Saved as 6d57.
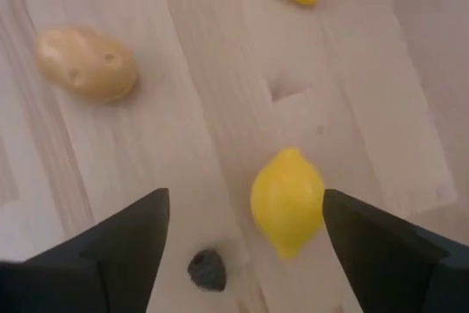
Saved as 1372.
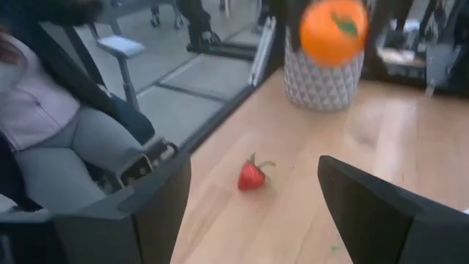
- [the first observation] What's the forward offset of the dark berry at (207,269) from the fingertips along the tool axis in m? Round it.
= 0.04
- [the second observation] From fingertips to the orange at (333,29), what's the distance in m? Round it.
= 0.13
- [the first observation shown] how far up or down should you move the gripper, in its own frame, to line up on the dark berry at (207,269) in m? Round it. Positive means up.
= -0.07
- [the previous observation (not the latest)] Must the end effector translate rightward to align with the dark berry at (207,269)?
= no
